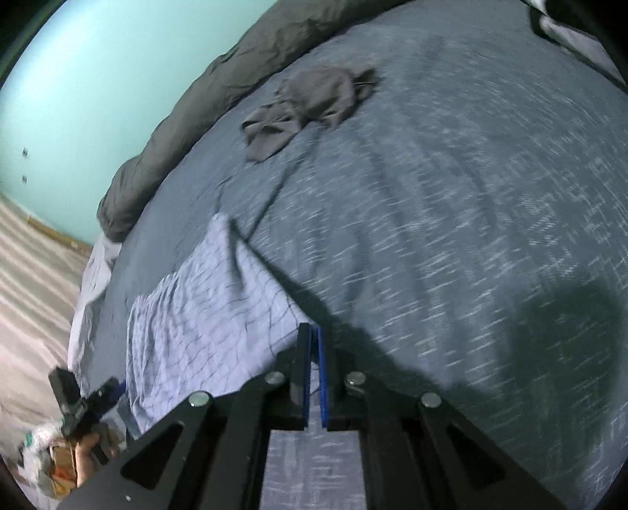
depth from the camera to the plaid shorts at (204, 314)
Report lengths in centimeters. 21
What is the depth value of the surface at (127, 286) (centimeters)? 57
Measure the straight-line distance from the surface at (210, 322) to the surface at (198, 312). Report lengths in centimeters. 3
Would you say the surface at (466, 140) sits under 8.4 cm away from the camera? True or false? False.
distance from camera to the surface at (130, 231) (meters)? 0.99
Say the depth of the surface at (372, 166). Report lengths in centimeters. 17
